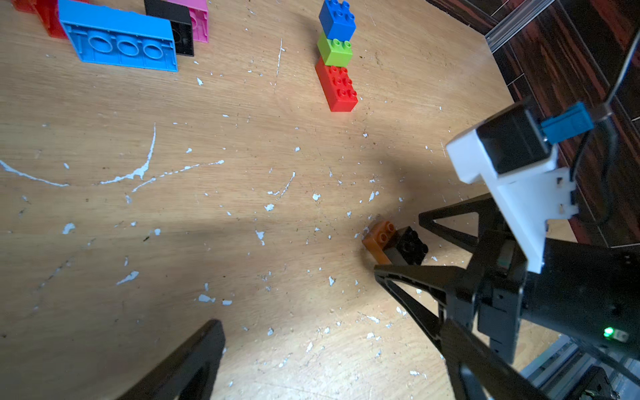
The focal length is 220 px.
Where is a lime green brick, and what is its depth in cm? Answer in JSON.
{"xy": [336, 53], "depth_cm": 26.4}
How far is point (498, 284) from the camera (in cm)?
14.1
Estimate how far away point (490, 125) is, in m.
0.12
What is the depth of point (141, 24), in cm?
17.2
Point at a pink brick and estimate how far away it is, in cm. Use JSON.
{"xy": [198, 18], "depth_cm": 21.0}
